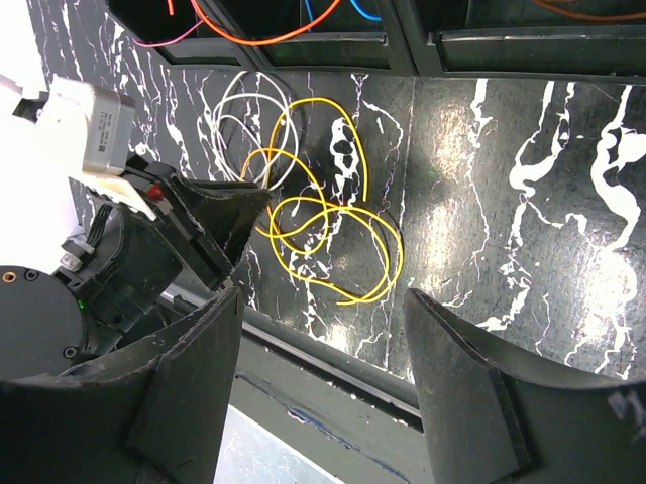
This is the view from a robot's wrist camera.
Camera-to-pixel (552, 49) range in inches? Digits only.
Answer:
6.5
How far off is pixel (251, 102) from whoever took this picture in inches? Digits only.
Answer:
13.2
Tell me how far it is between pixel (440, 401) and pixel (318, 102). In inches, please. Digits only.
Answer:
9.6
how far is pixel (33, 384) from pixel (251, 102) in real life
In inches, please. Digits only.
Answer:
12.7
Pixel (440, 401) is how far from the camera in inches? Digits only.
Answer:
4.1
Pixel (350, 240): how much farther than pixel (33, 384) in inches? Digits only.
Answer:
10.6
camera to pixel (318, 102) distance pls
In inches, please. Digits only.
Answer:
11.6
At what distance from the camera does pixel (425, 226) appear in inches? Digits only.
Answer:
10.7
